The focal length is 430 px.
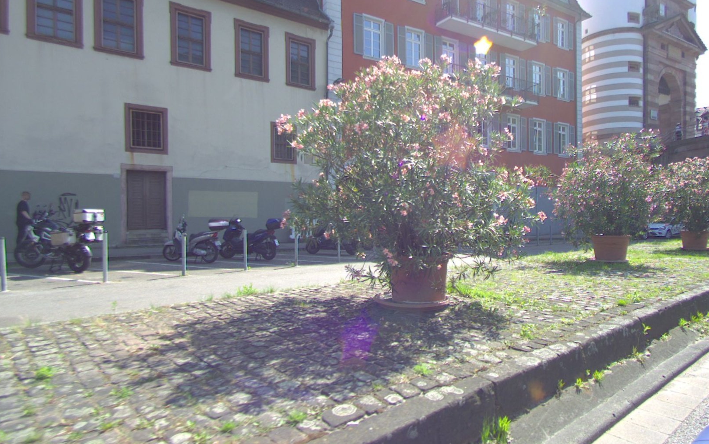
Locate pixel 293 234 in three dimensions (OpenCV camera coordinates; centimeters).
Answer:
(-64, 12, 464)

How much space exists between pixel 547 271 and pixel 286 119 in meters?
5.96

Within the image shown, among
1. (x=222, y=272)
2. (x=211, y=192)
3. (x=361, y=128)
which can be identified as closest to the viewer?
(x=361, y=128)

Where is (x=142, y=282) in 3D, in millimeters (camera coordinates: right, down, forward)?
(-4679, 1273, 9886)

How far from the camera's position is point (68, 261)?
10.7 meters

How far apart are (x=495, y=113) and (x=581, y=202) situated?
5427 millimetres

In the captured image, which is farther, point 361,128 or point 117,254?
point 117,254

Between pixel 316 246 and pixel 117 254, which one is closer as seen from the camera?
pixel 316 246

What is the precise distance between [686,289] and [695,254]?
23.2 ft

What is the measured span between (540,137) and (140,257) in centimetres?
2570

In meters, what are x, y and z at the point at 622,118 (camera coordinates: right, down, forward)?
(20.07, -7.44, 31.47)

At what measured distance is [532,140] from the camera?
28.0m

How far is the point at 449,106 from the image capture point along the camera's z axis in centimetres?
403

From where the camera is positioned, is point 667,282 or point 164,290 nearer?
point 667,282

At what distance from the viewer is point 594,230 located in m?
10.5

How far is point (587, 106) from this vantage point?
33.2 m

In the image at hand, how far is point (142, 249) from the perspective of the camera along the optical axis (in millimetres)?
15838

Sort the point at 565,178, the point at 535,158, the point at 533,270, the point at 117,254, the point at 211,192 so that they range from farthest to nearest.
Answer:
the point at 535,158 > the point at 211,192 > the point at 117,254 > the point at 565,178 > the point at 533,270

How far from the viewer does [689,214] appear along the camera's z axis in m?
12.9

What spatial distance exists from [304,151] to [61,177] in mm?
14104

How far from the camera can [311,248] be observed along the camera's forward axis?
4745mm

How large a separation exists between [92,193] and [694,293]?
16.8 meters

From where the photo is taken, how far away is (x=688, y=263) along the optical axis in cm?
907
